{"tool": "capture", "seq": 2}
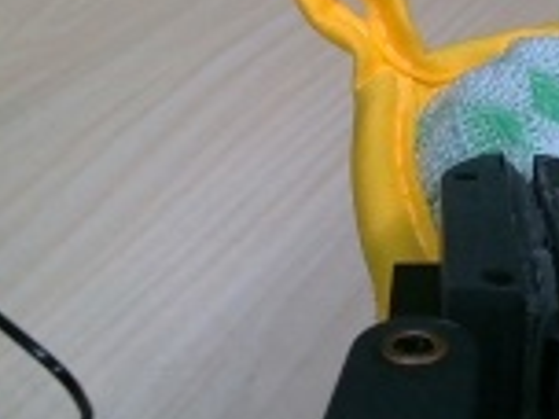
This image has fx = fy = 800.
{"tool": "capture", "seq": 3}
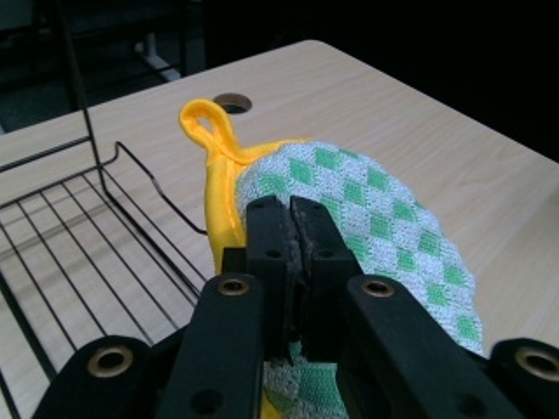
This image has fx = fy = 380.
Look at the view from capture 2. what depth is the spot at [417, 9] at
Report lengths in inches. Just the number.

14.2

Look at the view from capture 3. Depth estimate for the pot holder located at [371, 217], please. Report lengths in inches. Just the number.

5.8

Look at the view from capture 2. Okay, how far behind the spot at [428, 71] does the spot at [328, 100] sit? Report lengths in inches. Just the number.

7.0

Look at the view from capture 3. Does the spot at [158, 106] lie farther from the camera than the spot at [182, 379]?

yes

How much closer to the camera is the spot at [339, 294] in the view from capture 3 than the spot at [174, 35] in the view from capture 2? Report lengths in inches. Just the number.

10.8

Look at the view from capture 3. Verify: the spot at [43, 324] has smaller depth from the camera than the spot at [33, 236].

yes

